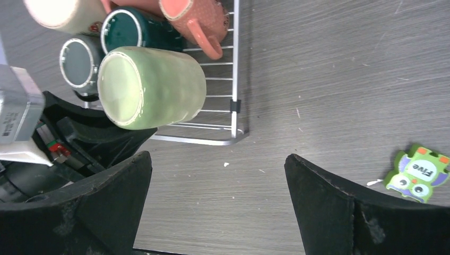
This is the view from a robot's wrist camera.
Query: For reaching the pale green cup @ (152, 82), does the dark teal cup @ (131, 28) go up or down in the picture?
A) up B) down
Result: B)
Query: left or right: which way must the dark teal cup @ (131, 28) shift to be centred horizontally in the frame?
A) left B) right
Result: B)
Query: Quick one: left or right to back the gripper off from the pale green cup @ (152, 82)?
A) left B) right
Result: B)
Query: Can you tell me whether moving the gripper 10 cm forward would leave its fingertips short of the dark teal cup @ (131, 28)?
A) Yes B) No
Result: A)
